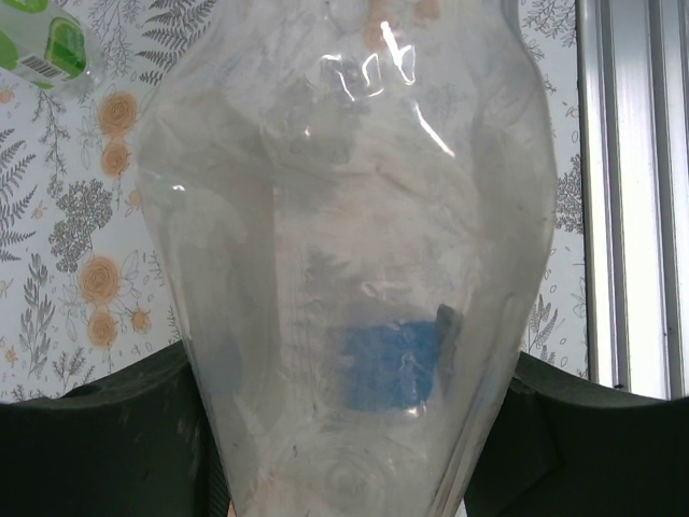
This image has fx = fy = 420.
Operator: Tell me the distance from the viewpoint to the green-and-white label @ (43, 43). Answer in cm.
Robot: The camera is 31.7 cm from the green-and-white label @ (43, 43).
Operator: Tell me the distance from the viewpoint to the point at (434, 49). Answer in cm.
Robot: The camera is 30.3 cm from the point at (434, 49).
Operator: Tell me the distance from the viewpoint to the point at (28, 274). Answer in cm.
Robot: The camera is 37.6 cm from the point at (28, 274).
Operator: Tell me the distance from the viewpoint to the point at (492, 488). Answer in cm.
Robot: The camera is 9.2 cm from the point at (492, 488).
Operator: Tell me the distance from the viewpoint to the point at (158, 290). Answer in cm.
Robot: The camera is 34.6 cm from the point at (158, 290).
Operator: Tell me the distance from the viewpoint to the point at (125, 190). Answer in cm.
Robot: The camera is 36.1 cm from the point at (125, 190).
